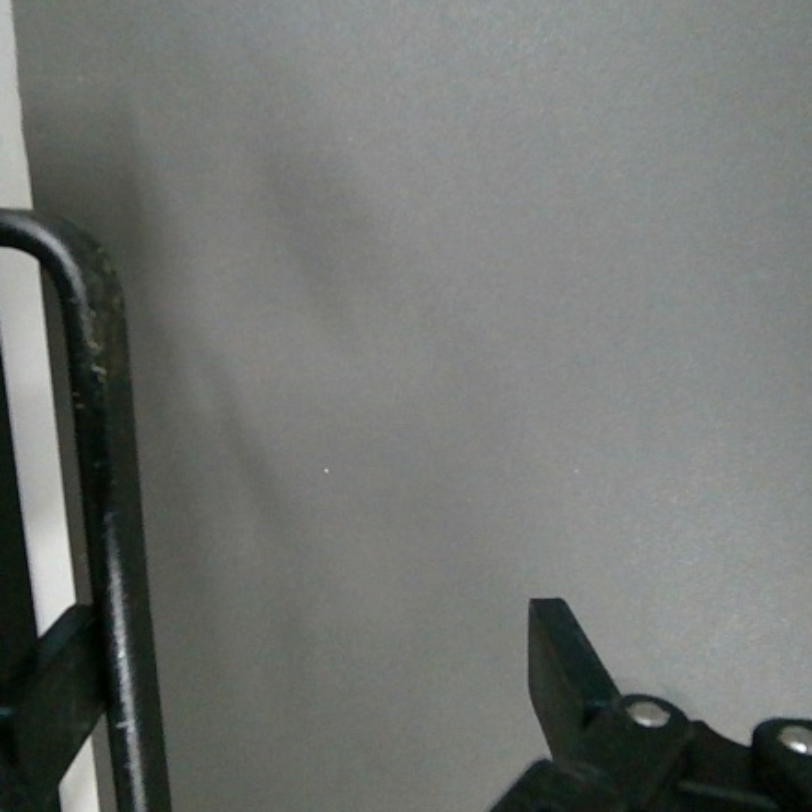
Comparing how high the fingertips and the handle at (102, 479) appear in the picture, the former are lower.
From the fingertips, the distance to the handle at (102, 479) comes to 2.8 inches.
